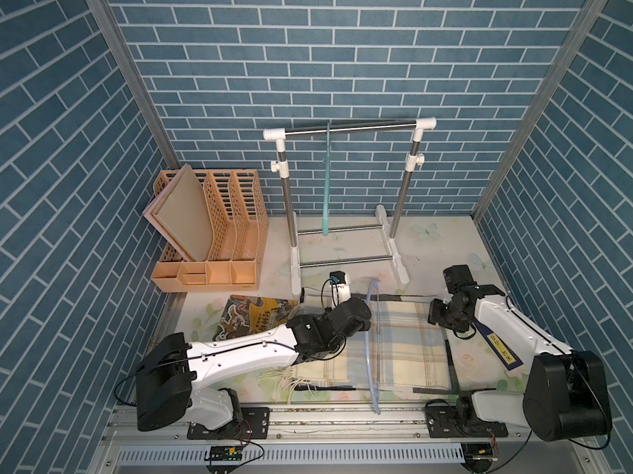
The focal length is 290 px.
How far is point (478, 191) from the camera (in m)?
1.182
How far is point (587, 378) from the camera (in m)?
0.424
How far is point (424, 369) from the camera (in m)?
0.814
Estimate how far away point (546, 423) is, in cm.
42.5
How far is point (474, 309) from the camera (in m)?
0.625
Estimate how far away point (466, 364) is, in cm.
85.0
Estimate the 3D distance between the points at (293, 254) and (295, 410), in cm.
49.4
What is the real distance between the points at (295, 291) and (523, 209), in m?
0.816
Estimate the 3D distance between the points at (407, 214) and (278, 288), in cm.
64.8
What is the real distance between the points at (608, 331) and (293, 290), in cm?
82.6
